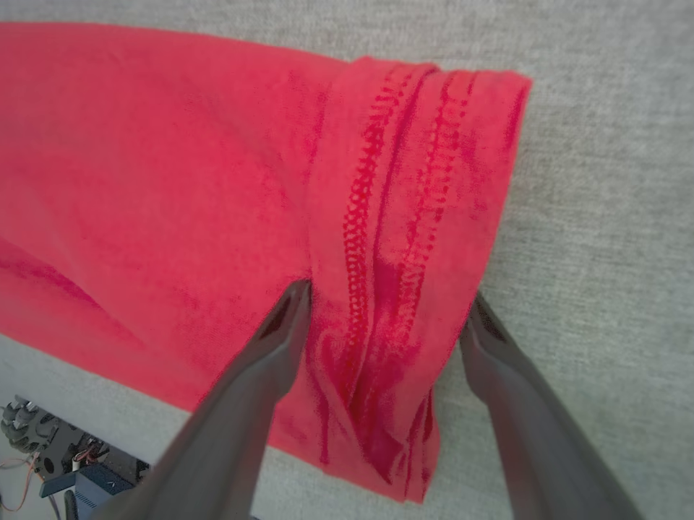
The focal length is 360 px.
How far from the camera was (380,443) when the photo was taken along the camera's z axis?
0.107m

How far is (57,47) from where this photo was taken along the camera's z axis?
130 mm

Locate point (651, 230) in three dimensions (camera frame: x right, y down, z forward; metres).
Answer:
(0.072, -0.007, 0.079)

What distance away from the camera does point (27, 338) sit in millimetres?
173

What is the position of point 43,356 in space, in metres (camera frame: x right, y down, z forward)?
(-0.153, 0.049, 0.183)

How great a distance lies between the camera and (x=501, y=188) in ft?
0.249

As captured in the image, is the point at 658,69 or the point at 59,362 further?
the point at 59,362

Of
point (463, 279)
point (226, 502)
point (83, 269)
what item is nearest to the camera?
point (226, 502)

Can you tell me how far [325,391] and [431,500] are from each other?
53 mm

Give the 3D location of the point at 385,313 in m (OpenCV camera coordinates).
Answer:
(0.010, 0.014, 0.094)

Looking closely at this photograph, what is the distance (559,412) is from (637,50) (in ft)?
0.268

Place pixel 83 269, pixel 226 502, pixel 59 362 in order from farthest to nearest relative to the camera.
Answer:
1. pixel 59 362
2. pixel 83 269
3. pixel 226 502

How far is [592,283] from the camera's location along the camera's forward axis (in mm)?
85

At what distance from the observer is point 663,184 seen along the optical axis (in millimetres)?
76

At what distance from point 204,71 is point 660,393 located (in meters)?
0.153

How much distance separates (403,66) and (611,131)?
0.051 m

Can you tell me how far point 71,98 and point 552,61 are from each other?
15.7 centimetres

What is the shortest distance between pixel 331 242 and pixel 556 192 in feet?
0.188

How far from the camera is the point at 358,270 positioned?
92mm

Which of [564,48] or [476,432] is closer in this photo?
[564,48]

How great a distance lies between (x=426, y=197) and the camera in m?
0.082

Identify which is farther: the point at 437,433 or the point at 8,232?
the point at 8,232

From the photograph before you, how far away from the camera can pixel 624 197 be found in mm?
80
